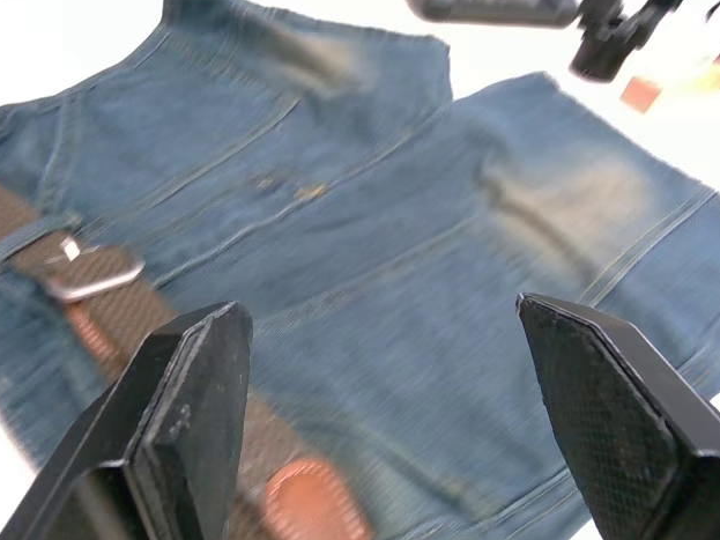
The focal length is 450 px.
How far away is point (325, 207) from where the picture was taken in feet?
0.953

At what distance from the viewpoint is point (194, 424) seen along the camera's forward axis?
66 mm

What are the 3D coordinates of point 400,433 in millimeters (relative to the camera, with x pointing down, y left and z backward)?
(71, -18, -200)

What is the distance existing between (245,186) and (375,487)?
0.200 m

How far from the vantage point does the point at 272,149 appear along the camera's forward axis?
1.076ft

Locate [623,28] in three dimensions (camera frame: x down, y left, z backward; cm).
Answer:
(-24.1, -26.3, -44.9)

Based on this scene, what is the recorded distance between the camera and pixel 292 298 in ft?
0.803

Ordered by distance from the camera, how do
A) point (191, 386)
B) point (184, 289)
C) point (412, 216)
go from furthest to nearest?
point (412, 216) > point (184, 289) > point (191, 386)

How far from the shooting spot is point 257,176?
1.002ft

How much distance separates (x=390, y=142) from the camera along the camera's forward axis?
1.109 ft

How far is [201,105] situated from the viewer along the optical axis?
14.09 inches

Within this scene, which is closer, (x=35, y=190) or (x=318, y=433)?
(x=318, y=433)

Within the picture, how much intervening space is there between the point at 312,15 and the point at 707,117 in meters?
0.398

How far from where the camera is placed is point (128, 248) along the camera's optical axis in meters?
0.249

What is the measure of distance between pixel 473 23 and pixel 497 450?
0.509 m

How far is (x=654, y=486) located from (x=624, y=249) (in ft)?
0.861

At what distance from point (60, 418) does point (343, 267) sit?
153mm

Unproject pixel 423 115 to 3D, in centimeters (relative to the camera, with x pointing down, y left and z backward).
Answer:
(-12.2, -5.0, -35.7)

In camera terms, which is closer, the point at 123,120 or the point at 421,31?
the point at 123,120

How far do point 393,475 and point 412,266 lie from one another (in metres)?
0.121

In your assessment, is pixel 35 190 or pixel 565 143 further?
pixel 565 143

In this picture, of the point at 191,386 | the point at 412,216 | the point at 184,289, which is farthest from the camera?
the point at 412,216

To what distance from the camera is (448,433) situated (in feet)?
0.668
